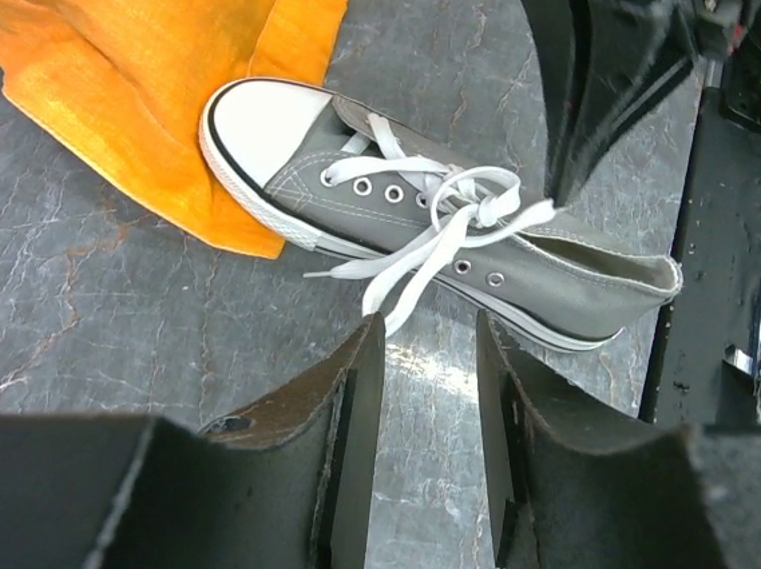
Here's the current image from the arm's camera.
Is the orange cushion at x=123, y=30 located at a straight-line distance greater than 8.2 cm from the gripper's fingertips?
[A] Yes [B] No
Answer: [A]
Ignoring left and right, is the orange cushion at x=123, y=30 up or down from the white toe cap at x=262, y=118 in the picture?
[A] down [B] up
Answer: [B]
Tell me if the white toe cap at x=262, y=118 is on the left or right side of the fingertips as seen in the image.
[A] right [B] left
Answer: [B]
